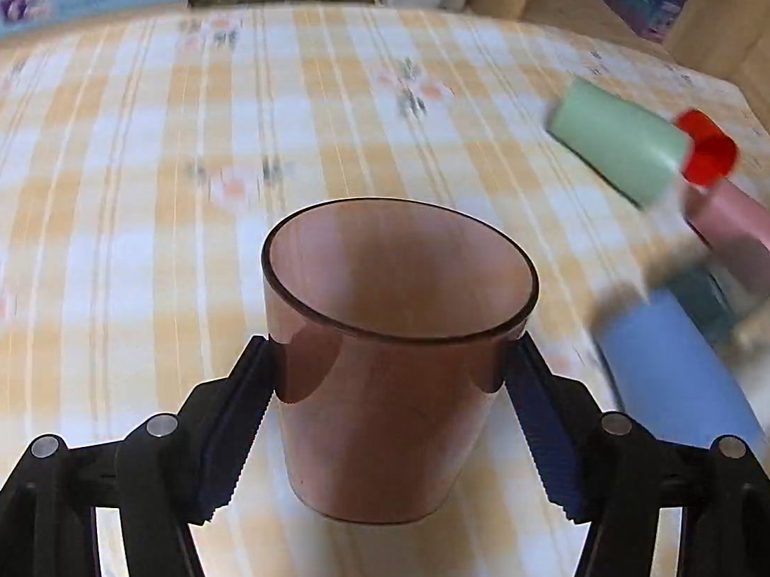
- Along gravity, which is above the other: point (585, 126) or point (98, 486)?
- point (98, 486)
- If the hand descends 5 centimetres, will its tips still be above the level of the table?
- yes
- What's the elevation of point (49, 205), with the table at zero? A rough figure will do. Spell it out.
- zero centimetres
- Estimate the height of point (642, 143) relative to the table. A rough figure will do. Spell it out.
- five centimetres
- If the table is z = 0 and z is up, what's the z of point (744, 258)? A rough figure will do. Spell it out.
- six centimetres
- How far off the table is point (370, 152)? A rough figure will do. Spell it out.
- zero centimetres
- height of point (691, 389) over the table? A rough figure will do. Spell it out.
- six centimetres
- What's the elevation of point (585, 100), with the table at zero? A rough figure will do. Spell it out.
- five centimetres
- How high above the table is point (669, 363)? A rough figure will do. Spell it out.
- five centimetres
